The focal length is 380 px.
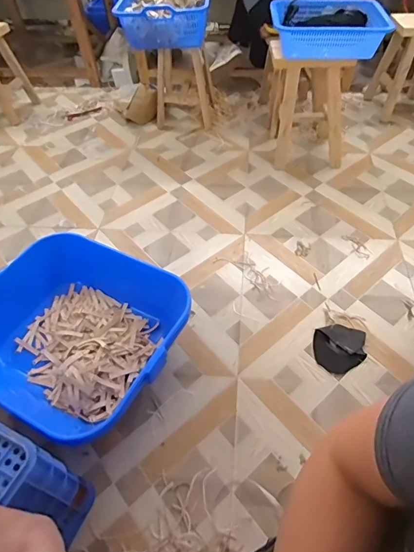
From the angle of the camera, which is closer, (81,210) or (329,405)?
(329,405)

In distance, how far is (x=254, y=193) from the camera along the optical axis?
1.69 m

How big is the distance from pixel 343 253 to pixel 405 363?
46.5cm

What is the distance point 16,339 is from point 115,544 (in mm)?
650

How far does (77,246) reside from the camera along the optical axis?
4.273 ft

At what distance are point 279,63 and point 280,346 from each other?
3.667 feet

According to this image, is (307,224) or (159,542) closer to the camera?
(159,542)

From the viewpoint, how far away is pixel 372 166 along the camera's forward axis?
1.79m

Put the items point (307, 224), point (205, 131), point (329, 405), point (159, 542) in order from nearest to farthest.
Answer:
point (159, 542) → point (329, 405) → point (307, 224) → point (205, 131)

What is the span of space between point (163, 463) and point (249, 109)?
190.7 centimetres

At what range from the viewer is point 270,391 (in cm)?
112.3

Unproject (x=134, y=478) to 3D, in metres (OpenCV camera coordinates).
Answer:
(-0.180, 0.508, 1.007)

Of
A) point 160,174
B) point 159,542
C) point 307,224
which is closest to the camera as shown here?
point 159,542

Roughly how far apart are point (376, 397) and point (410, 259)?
0.57 m

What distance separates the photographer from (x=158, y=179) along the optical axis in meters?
1.79

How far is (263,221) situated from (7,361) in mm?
1042

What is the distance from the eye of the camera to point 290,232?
151.9 cm

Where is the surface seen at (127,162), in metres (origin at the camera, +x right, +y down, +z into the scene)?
(-0.390, -0.563, 1.892)

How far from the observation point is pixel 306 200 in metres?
1.66

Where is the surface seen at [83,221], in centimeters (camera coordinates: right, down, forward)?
(-51.1, -22.9, 162.0)

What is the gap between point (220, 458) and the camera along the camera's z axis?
101.9 cm

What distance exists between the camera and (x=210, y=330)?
1257 mm

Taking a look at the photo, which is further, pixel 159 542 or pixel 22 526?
pixel 159 542
